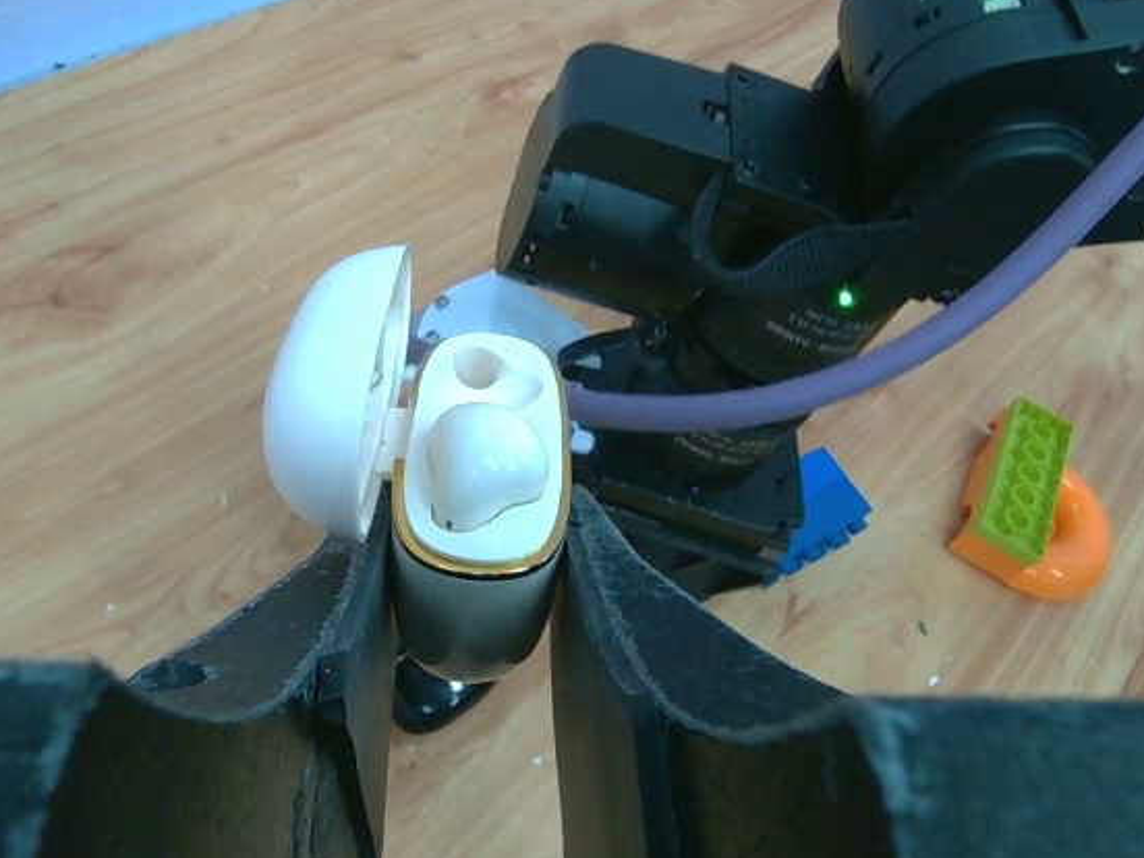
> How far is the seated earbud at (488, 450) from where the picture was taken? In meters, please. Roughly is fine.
Close to 0.11 meters.
